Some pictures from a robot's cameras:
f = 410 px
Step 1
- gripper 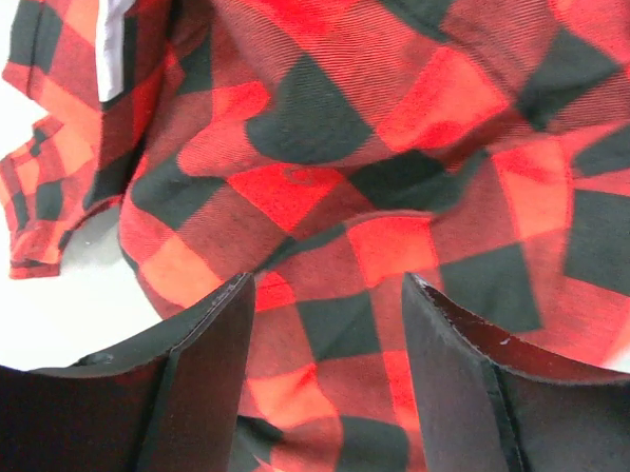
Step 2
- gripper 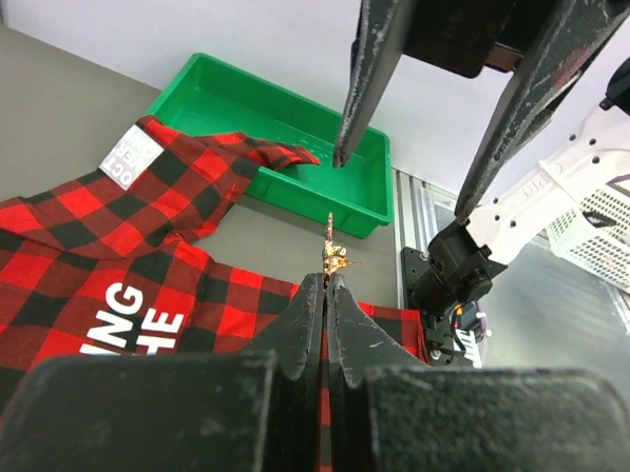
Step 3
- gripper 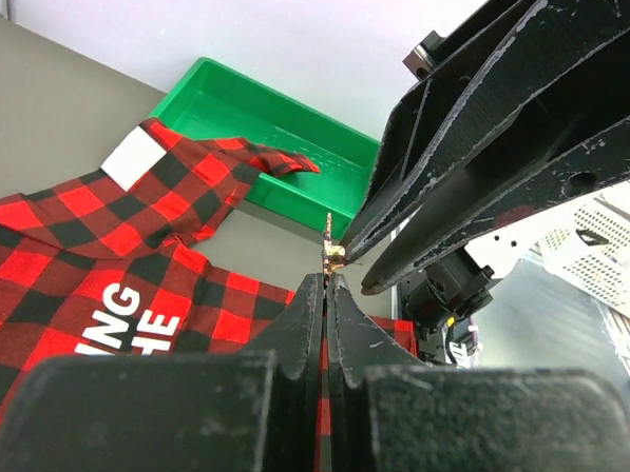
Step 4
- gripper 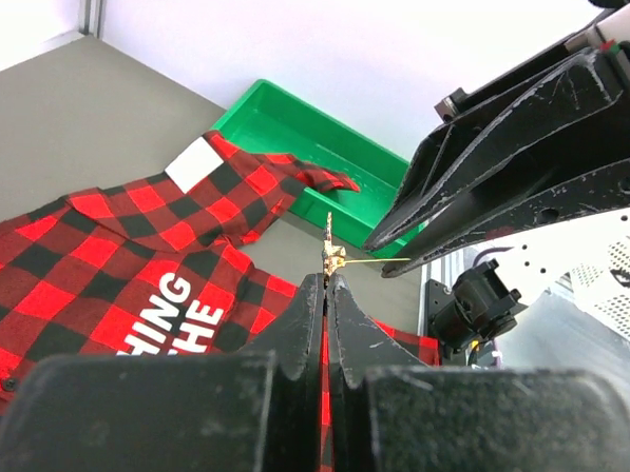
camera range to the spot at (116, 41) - 78.6 cm
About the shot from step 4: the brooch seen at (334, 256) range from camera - 14.6 cm
